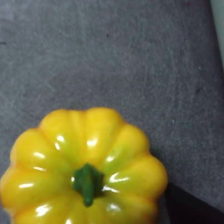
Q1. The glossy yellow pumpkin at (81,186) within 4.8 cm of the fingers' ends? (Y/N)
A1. Y

